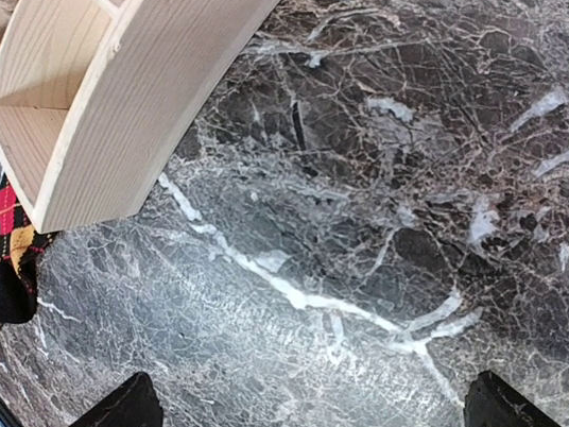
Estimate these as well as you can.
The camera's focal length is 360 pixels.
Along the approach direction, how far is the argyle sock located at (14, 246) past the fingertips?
9.9 centimeters
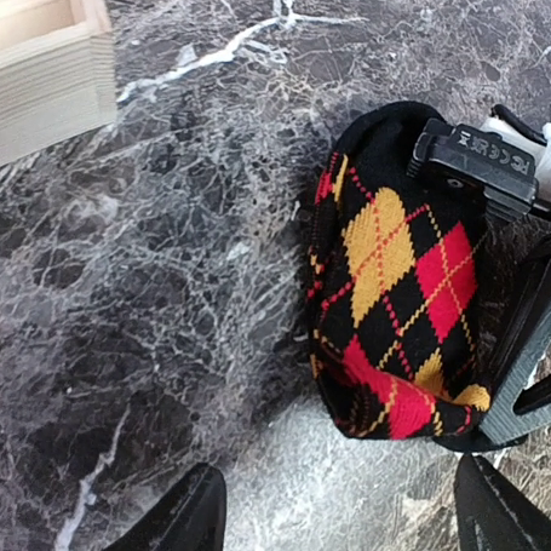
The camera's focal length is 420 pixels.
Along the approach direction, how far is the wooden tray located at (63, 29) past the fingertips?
4.4 centimeters
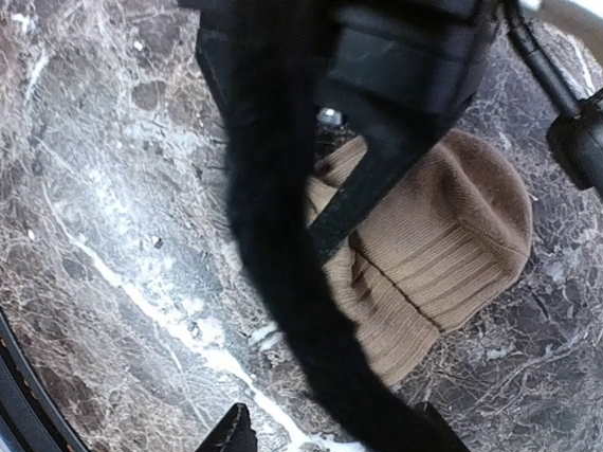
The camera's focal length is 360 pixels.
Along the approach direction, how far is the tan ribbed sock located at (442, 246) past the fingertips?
6.4 centimeters
